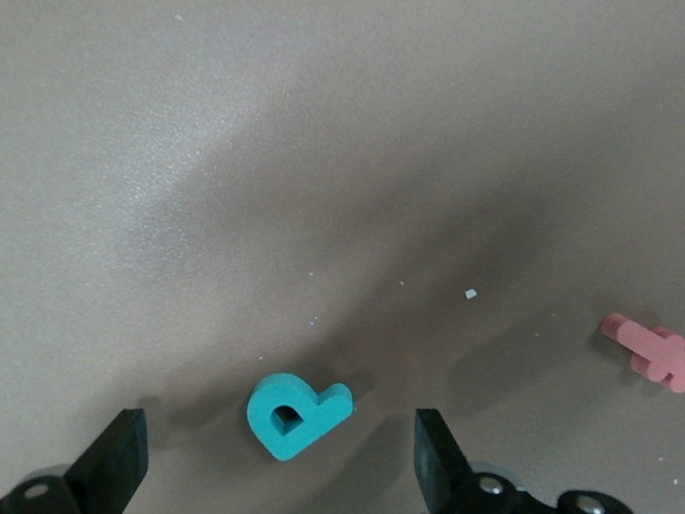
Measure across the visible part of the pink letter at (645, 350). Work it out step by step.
Real span ≈ 1.7 cm
Edge pixels: (635, 370), (658, 326)
Span in the image = sqrt((658 - 635)^2 + (370 - 326)^2) = 50 px
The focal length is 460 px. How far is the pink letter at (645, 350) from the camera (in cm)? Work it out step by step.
Depth = focal length * real span / span in the image = 460 * 1.7 / 50 = 15.6 cm
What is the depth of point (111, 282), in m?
0.148
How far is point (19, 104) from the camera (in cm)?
13.9
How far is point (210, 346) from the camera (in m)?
0.152
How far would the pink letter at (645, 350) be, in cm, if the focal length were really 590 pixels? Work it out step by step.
Depth = focal length * real span / span in the image = 590 * 1.7 / 50 = 20.1 cm
